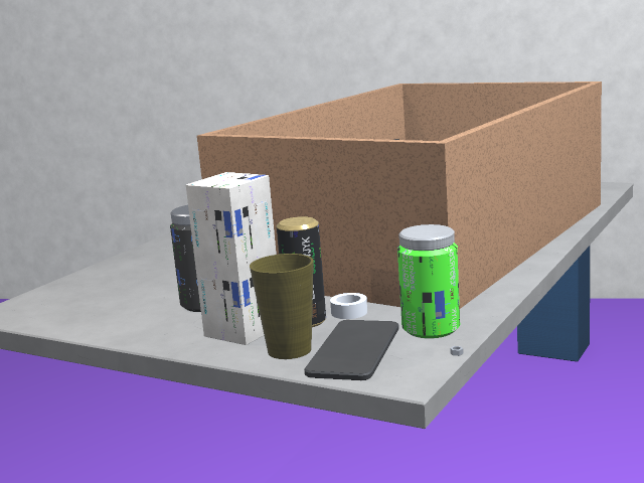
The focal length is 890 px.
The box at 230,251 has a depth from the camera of 3.5 ft.
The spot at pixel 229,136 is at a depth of 4.1 ft.
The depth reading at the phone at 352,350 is 3.3 ft.
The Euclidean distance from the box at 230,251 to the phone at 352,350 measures 0.6 ft.
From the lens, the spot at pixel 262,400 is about 9.6 ft away.
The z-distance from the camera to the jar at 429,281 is 3.4 ft.
